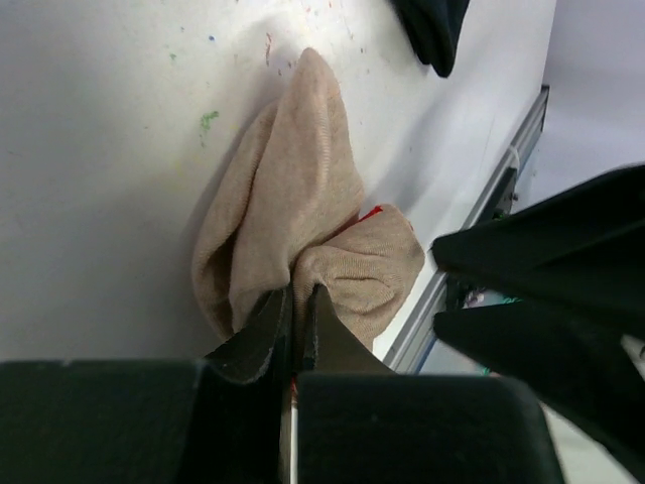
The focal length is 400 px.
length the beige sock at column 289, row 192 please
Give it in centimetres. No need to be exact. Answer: 8 centimetres.
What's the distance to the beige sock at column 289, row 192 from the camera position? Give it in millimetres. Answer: 116 millimetres.
